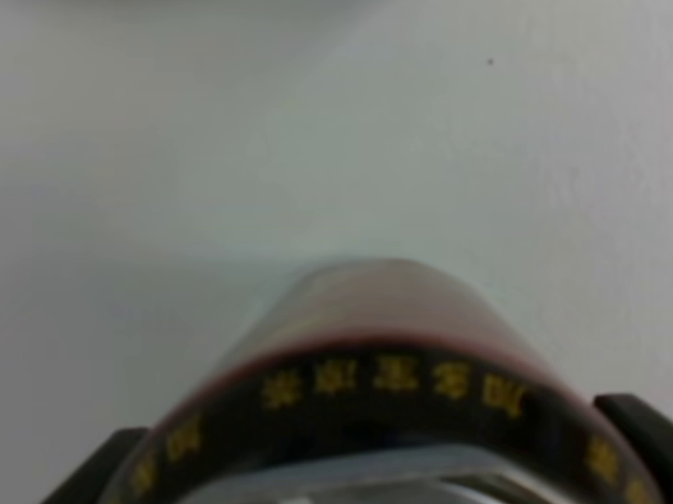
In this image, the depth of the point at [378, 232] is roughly 0.171 m.
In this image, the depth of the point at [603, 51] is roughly 0.164 m.
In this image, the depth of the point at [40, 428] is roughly 0.179 m.
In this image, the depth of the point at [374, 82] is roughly 0.170 m.
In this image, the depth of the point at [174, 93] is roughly 0.175 m.
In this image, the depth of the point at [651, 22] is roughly 0.163 m.
